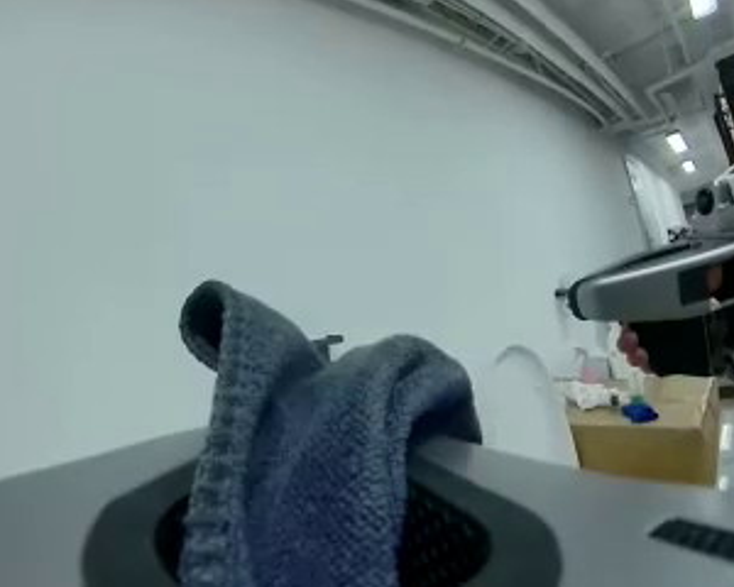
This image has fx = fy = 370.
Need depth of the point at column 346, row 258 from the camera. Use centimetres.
Close to 118.3 centimetres.
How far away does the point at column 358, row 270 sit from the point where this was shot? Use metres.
I'd say 1.208 metres.
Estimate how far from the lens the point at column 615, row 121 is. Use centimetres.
Approximately 342.7 centimetres.
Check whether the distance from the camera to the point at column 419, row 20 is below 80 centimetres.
no
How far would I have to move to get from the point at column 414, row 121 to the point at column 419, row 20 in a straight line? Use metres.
approx 0.571 metres
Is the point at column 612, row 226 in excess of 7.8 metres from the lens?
no
